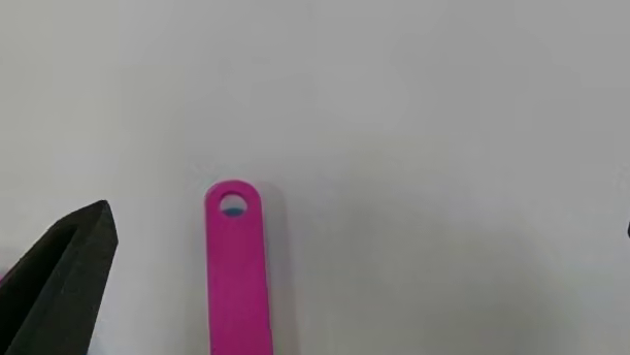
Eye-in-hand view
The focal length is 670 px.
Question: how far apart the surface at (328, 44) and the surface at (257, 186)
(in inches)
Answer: roughly 2.7 inches

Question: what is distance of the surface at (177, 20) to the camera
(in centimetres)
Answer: Looks like 27.4 centimetres.

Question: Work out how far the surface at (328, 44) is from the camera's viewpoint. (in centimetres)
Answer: The camera is 27.5 centimetres from the surface at (328, 44).

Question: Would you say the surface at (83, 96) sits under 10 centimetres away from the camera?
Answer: No.

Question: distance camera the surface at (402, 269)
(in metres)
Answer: 0.238 metres or so.

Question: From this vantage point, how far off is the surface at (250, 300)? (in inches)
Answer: Somewhere near 8.7 inches.

